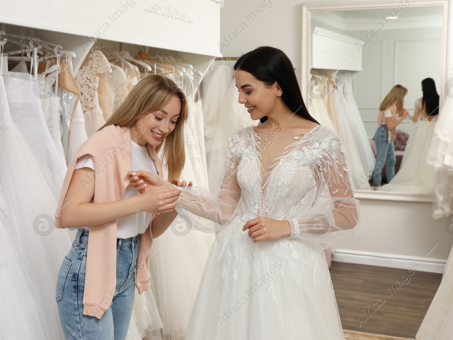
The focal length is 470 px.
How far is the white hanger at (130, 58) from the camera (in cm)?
288.9
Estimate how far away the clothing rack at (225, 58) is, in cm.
437.9
